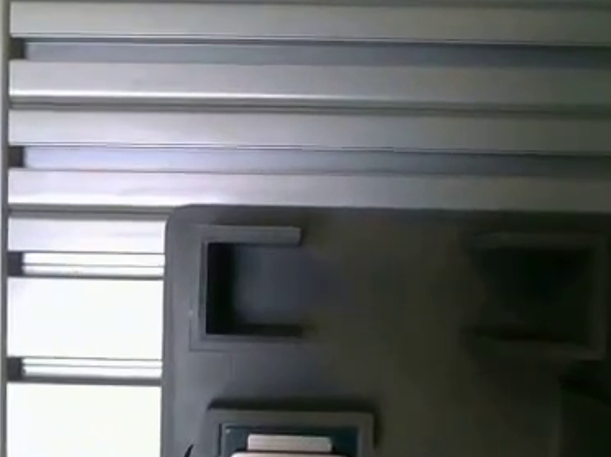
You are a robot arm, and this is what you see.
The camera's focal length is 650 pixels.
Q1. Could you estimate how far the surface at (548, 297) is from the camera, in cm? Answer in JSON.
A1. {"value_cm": 23.5}

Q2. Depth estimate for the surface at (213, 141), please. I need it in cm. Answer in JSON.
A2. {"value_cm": 24.0}

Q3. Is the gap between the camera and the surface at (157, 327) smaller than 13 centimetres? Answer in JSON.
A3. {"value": false}

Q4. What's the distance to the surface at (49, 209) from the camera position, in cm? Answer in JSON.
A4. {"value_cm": 23.7}

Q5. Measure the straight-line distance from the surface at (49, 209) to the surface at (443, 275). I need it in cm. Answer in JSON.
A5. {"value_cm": 14.7}

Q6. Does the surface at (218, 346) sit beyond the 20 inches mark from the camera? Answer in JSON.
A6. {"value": false}

